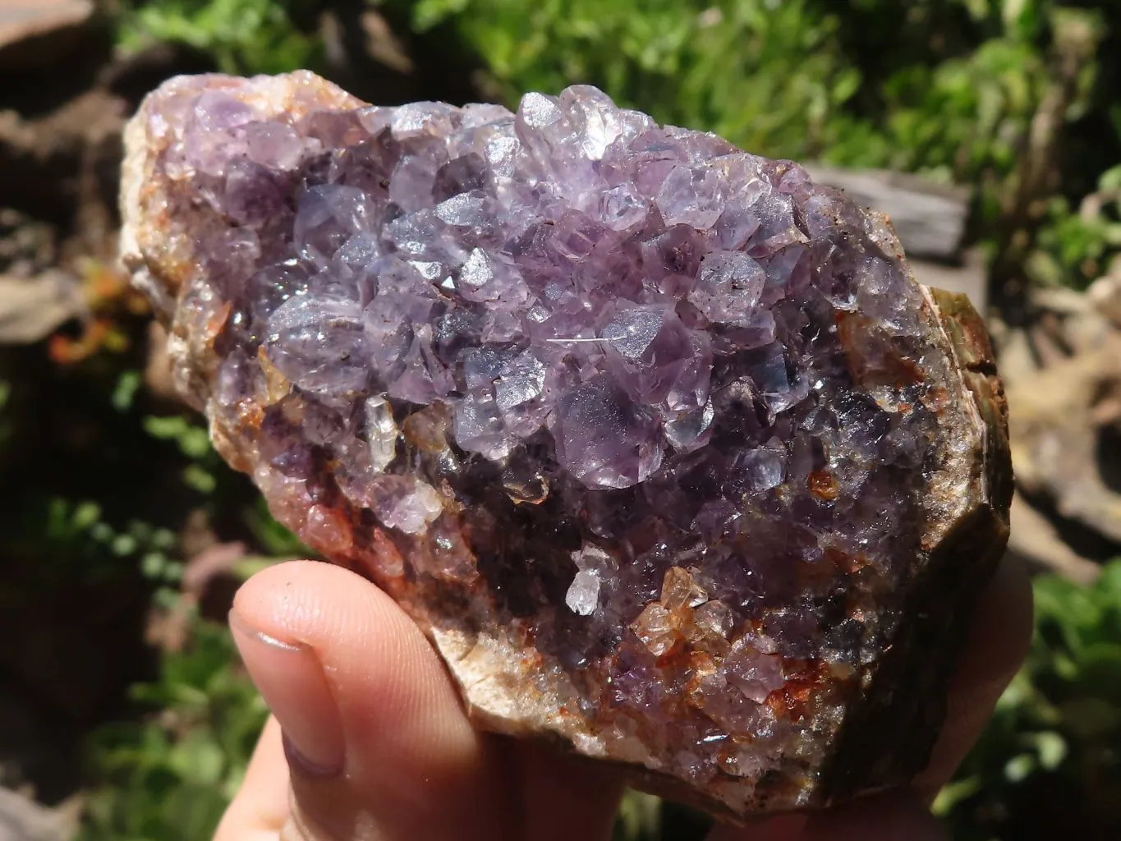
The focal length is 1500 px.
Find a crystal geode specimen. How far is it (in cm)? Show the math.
Position in the image: (593, 416)
Opposite edges: (129, 126), (949, 645)
Span in the image = √((949 − 129)² + (645 − 126)²) = 970 px
True span ≈ 8.6 cm
Distance = focal length × true span ÷ span in the image = 1500 × 8.6 ÷ 970 = 13.3 cm
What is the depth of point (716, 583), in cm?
13.0
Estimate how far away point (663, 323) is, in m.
0.126
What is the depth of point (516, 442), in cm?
13.2
